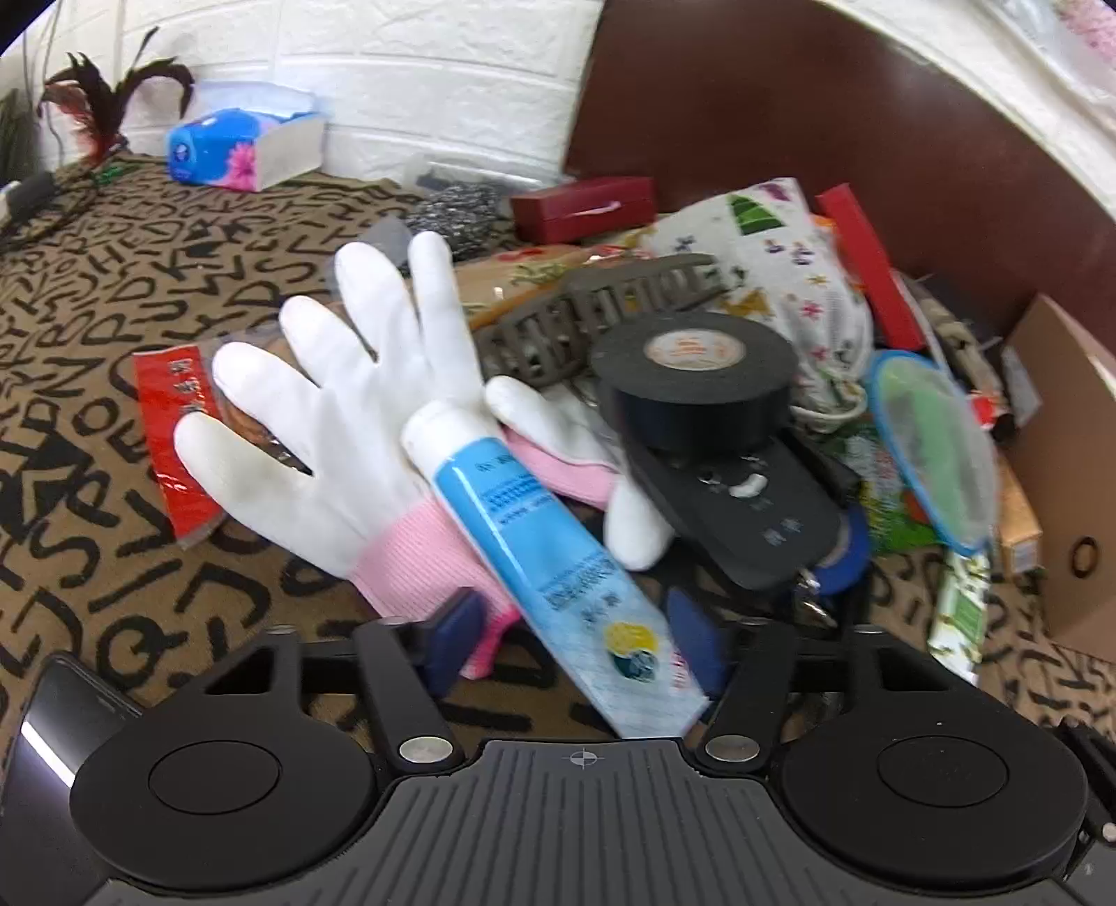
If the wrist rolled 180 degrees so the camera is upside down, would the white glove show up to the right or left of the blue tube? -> Right.
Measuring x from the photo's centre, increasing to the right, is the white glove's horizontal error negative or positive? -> Negative.
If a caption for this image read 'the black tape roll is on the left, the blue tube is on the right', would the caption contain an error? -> Yes.
